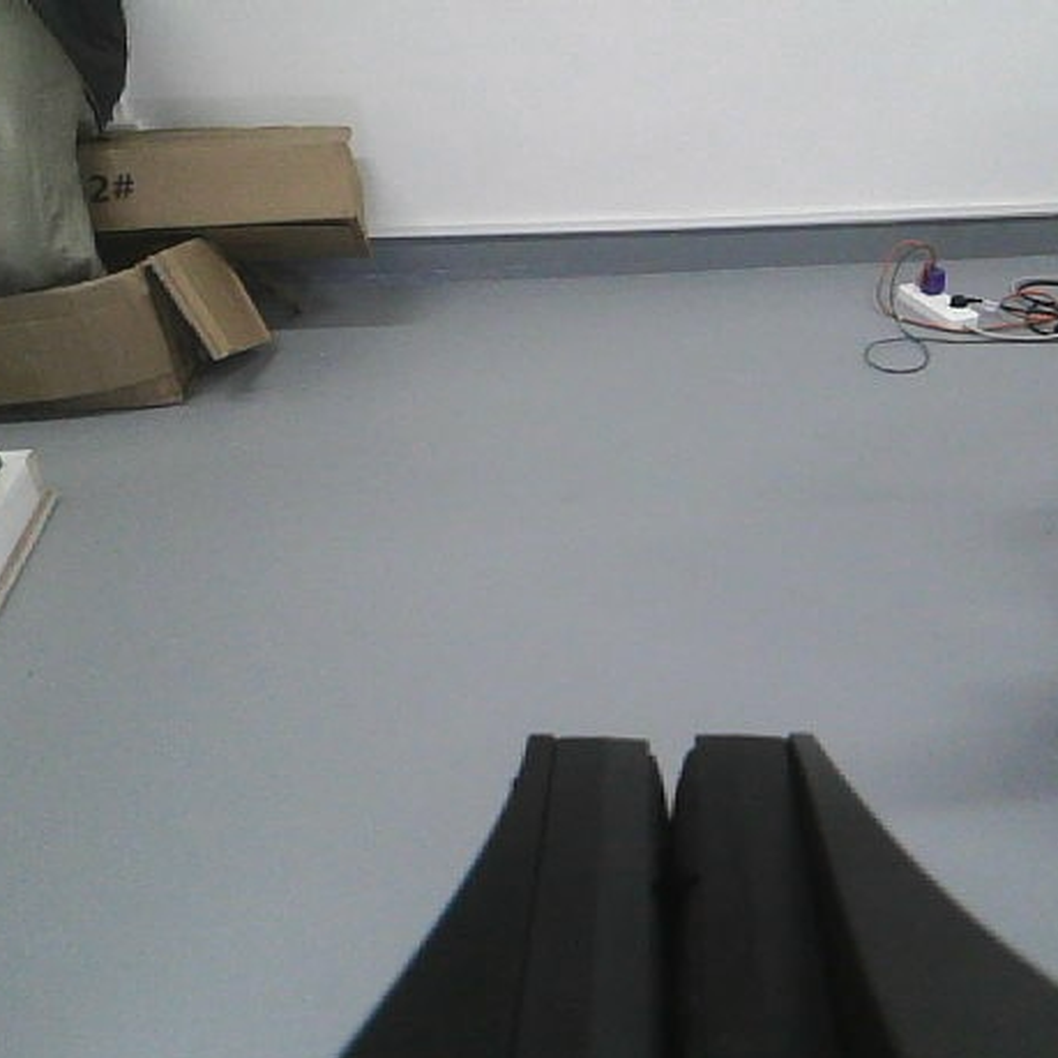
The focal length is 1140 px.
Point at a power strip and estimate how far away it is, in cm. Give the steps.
Pixel: (930, 310)
Endpoints: (896, 297), (975, 320)
Span in pixels = √((975 - 896)² + (320 - 297)²) = 82 px
Physical span ≈ 18.9 cm
Depth = focal length × physical span / span in pixels = 1140 × 18.9 / 82 = 262.8 cm
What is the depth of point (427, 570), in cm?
171.8
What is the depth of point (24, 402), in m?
2.06
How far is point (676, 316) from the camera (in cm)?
252.8
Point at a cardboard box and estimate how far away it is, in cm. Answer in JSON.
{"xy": [121, 339], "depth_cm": 203.6}
